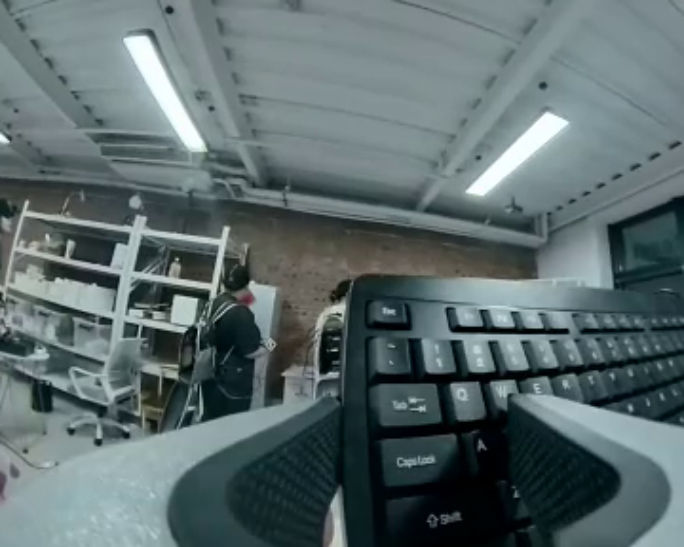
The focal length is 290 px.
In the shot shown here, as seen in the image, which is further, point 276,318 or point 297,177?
point 297,177

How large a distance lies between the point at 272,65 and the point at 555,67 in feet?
6.38

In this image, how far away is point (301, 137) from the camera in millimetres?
2659

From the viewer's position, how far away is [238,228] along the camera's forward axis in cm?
351.6

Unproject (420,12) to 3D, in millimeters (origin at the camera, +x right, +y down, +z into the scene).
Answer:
(336, -1459, 1207)

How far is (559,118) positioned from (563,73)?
1.277ft

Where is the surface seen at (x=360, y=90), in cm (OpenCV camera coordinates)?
(7.0, -135.7, 192.7)

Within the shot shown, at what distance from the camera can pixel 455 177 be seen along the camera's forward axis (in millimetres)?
2826

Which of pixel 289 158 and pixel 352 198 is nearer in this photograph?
pixel 289 158

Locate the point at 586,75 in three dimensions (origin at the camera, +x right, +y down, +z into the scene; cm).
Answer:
(148.6, -132.3, 115.7)

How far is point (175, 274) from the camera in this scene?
2.86 meters

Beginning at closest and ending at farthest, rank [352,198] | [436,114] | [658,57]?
1. [658,57]
2. [436,114]
3. [352,198]

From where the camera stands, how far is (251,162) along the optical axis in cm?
293.0

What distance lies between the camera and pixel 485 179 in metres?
2.12

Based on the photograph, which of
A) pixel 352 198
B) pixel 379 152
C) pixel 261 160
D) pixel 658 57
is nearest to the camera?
pixel 658 57

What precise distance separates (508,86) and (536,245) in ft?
9.17

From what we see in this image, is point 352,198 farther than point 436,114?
Yes

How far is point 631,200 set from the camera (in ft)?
6.25

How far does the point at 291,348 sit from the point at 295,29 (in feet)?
9.64

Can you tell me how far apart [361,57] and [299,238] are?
86.74 inches

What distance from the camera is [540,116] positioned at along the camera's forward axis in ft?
4.27

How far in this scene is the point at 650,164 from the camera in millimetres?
1594

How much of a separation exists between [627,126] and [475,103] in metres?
1.33
